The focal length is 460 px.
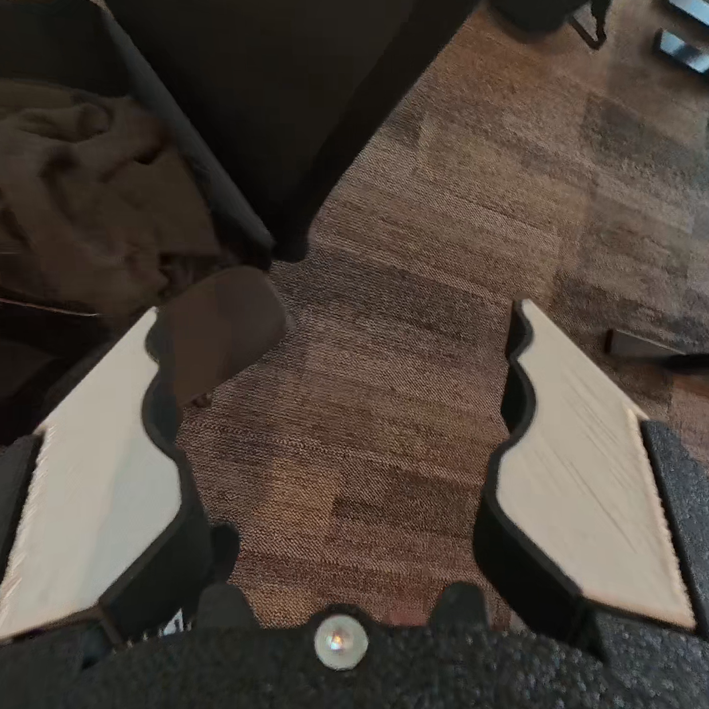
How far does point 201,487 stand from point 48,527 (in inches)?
41.35

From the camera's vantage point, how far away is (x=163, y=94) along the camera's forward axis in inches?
23.78

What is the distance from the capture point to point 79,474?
76 millimetres

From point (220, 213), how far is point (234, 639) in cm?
55.8

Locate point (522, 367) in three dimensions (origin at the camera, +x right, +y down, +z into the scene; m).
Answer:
(0.037, 0.003, 0.104)

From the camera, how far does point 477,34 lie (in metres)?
1.336

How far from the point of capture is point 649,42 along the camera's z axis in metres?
1.542

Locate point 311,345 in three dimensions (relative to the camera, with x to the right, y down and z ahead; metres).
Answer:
(-0.109, -0.024, 1.135)

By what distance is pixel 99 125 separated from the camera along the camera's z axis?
53.0 centimetres

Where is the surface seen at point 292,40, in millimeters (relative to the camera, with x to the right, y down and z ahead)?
(-51, -253, 365)

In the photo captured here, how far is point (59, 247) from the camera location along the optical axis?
445mm

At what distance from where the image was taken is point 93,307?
46.6 centimetres

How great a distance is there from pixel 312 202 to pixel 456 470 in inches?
36.13

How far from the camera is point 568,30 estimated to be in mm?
1441

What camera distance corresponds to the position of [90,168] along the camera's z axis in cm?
46.8
